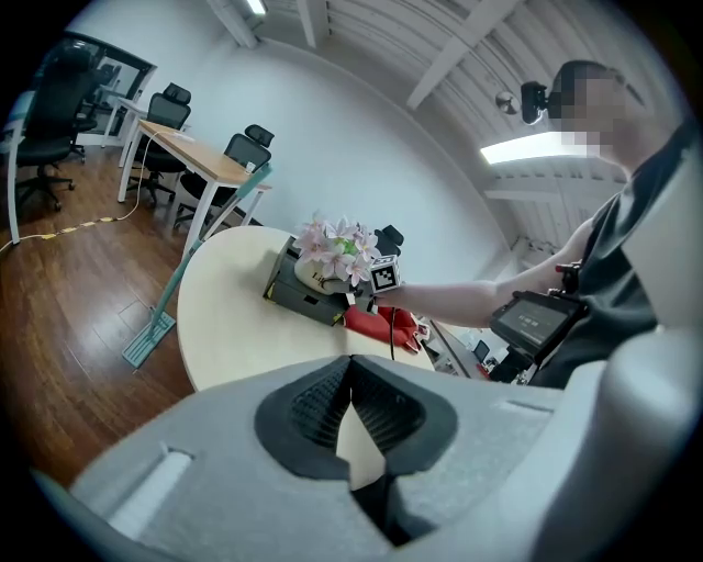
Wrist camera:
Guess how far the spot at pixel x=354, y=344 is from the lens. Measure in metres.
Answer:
0.449 metres
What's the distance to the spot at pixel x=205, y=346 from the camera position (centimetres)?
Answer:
18.9 centimetres
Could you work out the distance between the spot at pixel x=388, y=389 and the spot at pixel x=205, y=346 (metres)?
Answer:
0.264 metres
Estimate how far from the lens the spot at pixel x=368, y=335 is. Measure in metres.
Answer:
0.531 metres
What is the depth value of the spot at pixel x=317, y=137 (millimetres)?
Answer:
1770 millimetres
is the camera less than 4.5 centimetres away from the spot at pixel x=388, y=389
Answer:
no
